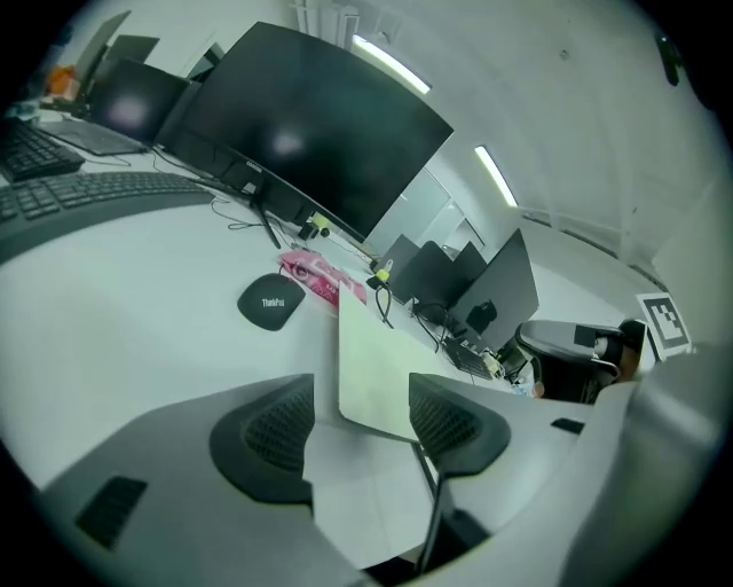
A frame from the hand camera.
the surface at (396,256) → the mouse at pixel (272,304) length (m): 0.7
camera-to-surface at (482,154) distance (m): 1.9
